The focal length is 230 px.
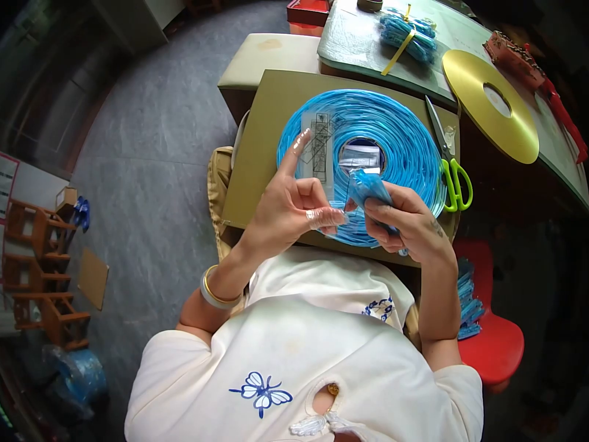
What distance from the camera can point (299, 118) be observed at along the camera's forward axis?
36.9 centimetres

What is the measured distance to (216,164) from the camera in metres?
0.42

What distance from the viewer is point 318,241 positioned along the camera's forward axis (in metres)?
0.40

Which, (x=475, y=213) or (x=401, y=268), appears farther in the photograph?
(x=475, y=213)

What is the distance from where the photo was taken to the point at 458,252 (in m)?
0.89

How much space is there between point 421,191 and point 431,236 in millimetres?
190

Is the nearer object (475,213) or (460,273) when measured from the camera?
(460,273)

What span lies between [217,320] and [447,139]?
54.9 centimetres

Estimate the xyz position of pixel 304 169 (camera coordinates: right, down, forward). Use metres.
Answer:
(0.017, -0.085, 0.363)

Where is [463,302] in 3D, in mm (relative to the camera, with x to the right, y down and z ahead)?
(480, 226, 475)

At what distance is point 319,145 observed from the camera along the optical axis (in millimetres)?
362

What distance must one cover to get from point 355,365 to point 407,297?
0.25m

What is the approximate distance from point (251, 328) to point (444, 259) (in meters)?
0.22

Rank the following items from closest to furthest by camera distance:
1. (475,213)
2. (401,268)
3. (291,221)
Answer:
1. (291,221)
2. (401,268)
3. (475,213)

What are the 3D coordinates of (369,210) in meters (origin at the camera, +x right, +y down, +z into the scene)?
(0.076, -0.011, 0.220)

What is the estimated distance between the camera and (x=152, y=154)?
1112 millimetres

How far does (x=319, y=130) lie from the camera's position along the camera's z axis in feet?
1.19

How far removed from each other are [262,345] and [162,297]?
100.1 centimetres

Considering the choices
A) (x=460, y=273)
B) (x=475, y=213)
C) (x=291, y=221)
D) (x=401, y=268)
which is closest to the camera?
(x=291, y=221)

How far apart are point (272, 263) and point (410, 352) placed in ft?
0.87

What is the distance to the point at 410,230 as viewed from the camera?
19.9 cm

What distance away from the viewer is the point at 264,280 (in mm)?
376
